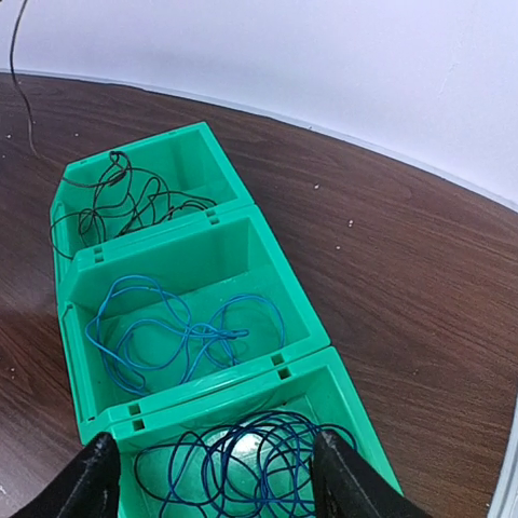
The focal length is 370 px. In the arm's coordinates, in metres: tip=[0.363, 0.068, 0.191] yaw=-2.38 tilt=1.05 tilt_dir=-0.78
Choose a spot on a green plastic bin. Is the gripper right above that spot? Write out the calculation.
Green plastic bin: at (208, 261)
Where the gripper would land: (232, 475)
Offset right in the picture ≈ -0.012 m
Offset up in the picture ≈ 0.162 m
Picture right, in the arm's axes = (cos(yaw), sin(yaw)) = (cos(-2.38), sin(-2.38)) = (-0.724, -0.690)
Picture up, in the arm's axes = (-sin(yaw), cos(yaw)) = (0.690, -0.724)
Move = offset right · picture right + offset up · picture up = -0.012 · (-0.724, -0.690) + 0.162 · (0.690, -0.724) = (0.120, -0.109) m
Target = tip + move = (0.363, 0.068) + (0.120, -0.109) = (0.483, -0.041) m
Distance to move = √(0.120² + (-0.109)²) = 0.162 m
Lined up (within 0.02 m)? 0.162 ≥ 0.02, so no
